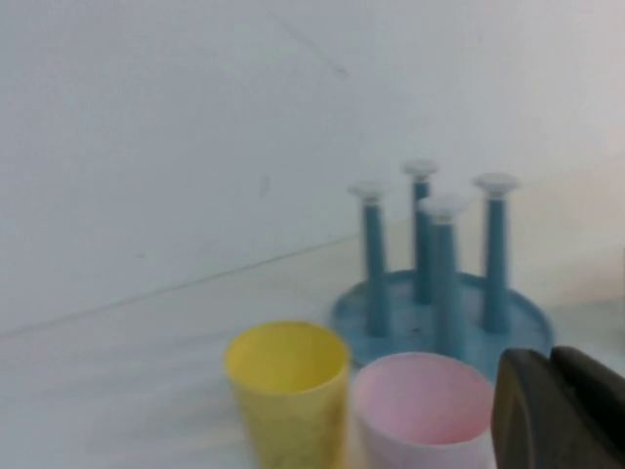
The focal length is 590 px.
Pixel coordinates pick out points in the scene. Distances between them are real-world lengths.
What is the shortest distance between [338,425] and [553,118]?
2.082ft

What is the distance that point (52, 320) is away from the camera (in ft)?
1.842

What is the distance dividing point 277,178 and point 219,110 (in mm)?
100

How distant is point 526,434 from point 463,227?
26.39 inches

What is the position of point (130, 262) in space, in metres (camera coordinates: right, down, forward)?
(-0.175, 0.020, 0.580)

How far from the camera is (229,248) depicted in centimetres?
63.2

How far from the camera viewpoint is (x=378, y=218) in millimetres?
479

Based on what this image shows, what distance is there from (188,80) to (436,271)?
0.930ft

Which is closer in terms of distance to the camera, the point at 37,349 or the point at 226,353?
the point at 226,353

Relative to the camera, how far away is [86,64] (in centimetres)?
49.5

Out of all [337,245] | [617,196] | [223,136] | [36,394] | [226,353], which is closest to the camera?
[226,353]

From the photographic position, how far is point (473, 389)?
33.2cm

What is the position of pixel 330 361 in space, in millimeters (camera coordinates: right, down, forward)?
(14, 77, 382)

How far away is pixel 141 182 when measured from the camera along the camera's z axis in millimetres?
556

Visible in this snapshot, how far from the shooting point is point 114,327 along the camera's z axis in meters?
0.549

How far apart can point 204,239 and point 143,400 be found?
7.87 inches

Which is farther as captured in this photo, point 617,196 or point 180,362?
point 617,196

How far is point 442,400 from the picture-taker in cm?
34.8

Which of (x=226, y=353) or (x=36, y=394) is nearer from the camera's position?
(x=226, y=353)

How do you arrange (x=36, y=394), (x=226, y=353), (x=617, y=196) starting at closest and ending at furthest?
(x=226, y=353)
(x=36, y=394)
(x=617, y=196)

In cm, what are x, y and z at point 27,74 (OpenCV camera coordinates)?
(-22.4, -13.4, 47.5)

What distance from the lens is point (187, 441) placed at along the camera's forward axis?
0.417 m

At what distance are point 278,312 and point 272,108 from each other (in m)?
0.205
